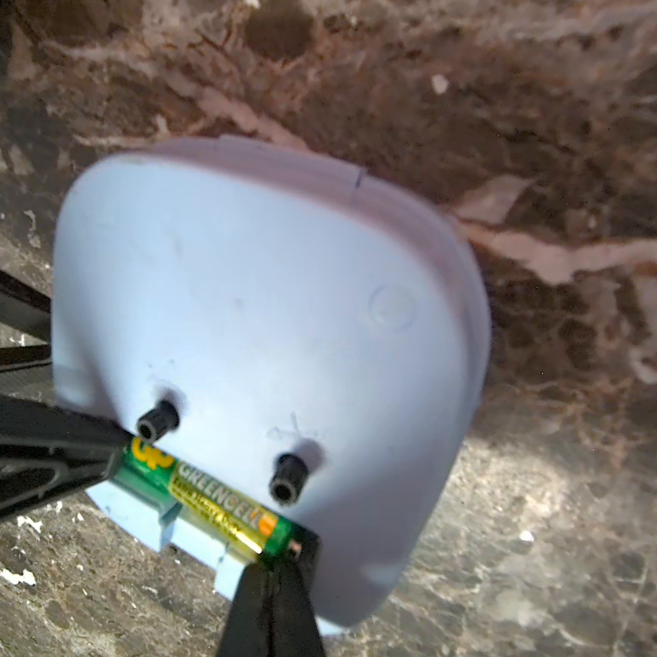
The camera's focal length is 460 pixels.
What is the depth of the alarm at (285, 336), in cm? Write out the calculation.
Real size ≈ 7.5 cm
Edges: (90, 168), (448, 477)
Size in the image = √((448 − 90)² + (477 − 168)²) = 473 px
Depth = focal length × real size ÷ size in the image = 460 × 7.5 ÷ 473 = 7.3 cm
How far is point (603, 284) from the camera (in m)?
0.09
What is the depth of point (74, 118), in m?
0.14
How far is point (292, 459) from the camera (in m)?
0.08
